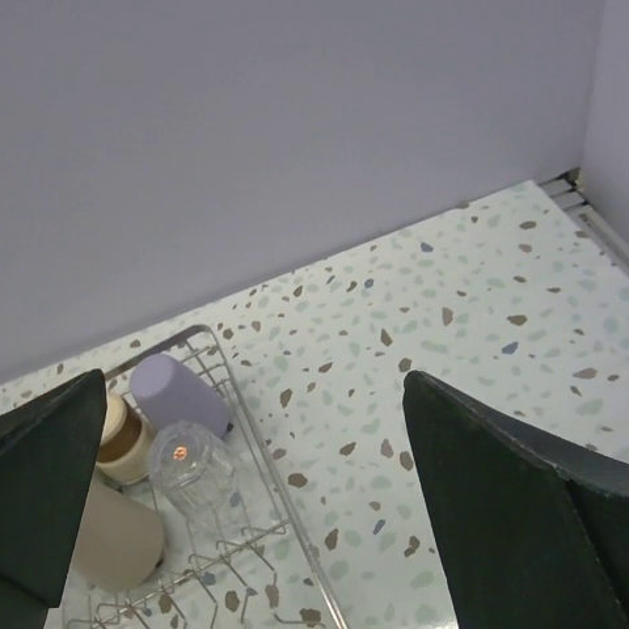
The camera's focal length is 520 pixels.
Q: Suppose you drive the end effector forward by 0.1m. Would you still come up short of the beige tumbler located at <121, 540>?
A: no
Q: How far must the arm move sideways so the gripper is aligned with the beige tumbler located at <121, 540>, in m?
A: 0.123m left, more or less.
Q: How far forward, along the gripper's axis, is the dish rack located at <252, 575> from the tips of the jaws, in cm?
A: Close to 4.6cm.
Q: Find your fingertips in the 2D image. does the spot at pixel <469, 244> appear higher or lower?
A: In the 2D image, the spot at pixel <469, 244> appears higher than the fingertips.
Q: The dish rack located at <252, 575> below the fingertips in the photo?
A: Yes.
